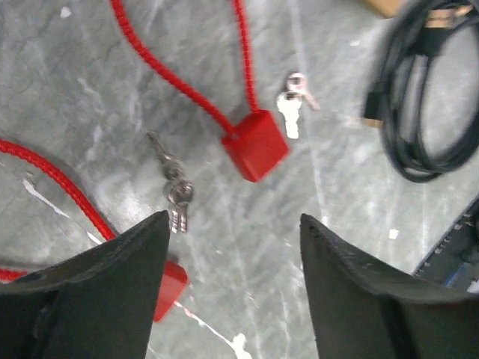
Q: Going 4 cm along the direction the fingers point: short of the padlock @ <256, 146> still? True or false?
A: True
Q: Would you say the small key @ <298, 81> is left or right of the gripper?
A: Going by the photo, right.
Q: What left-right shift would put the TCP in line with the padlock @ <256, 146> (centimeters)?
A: Looks like 1.1 cm to the right.
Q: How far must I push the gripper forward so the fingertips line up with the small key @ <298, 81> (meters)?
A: 0.105 m from the fingertips.
